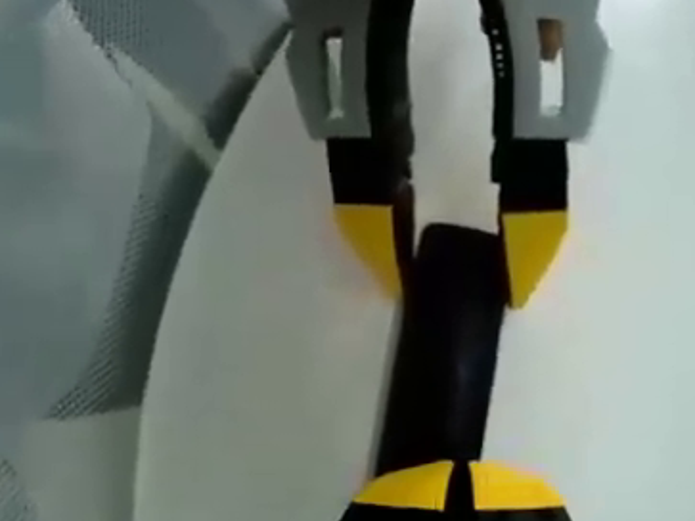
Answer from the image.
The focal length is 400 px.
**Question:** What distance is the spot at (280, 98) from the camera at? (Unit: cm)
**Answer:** approx. 21.7 centimetres

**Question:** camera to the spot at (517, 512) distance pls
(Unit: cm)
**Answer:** approx. 6.8 centimetres

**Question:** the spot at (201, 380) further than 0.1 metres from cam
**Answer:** yes

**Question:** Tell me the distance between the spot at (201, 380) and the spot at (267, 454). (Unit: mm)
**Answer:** approx. 46 millimetres

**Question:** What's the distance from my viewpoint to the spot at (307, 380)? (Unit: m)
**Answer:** approx. 0.165 metres

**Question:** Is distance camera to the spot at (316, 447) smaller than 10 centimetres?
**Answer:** no

